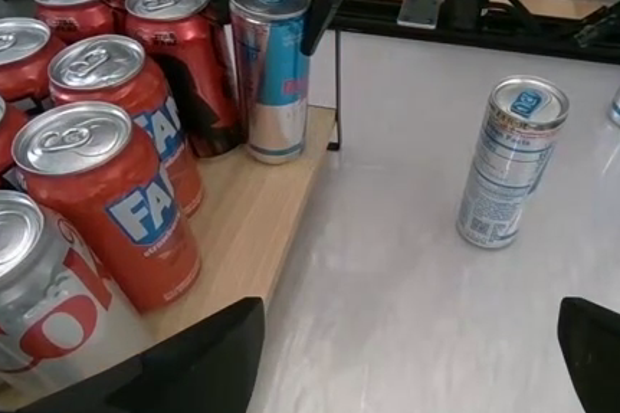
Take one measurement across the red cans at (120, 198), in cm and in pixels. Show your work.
True size ≈ 12.2 cm
Opposite edges: (42, 115), (195, 277)
Size in pixels = √((195 − 42)² + (277 − 115)²) = 223 px
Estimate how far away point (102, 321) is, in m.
0.217
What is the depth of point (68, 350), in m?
0.205
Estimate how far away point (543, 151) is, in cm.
31.0
